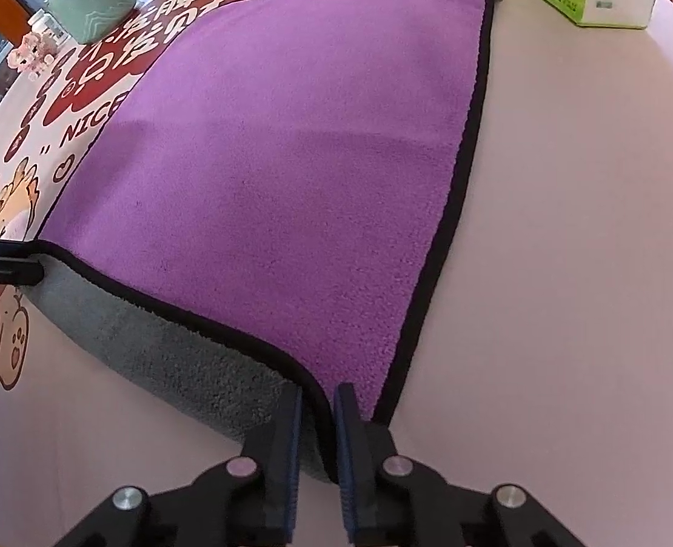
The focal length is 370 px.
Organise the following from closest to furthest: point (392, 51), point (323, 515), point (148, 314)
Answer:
point (323, 515), point (148, 314), point (392, 51)

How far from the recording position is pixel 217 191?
0.631ft

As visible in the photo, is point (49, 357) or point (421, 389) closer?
point (421, 389)

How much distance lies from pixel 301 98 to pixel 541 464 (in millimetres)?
224

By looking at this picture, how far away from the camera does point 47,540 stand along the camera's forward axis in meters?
0.139

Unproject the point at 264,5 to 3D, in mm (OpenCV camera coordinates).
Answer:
(-62, -251, 274)

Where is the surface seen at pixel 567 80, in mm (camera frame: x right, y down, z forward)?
(146, -123, 177)

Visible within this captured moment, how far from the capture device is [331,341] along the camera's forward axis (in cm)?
14.7

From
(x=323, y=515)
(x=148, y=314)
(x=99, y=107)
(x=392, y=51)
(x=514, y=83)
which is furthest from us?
(x=99, y=107)

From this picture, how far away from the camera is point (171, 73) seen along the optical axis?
0.261 metres

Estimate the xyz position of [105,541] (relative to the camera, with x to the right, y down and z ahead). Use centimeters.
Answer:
(-4.1, 4.8, 4.4)

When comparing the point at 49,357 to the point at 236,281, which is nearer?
the point at 236,281

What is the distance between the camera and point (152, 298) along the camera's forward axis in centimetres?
17.1

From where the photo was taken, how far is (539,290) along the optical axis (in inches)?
5.50

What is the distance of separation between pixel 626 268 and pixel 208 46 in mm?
335

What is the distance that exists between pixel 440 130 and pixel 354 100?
0.175ft

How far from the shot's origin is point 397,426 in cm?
13.3

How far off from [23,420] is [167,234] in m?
0.176

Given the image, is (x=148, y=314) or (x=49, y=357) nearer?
(x=148, y=314)

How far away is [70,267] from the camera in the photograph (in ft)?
0.642

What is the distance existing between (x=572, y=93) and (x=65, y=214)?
1.183ft

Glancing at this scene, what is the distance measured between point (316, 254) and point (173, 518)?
4.86 inches

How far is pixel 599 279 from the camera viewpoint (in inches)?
5.28
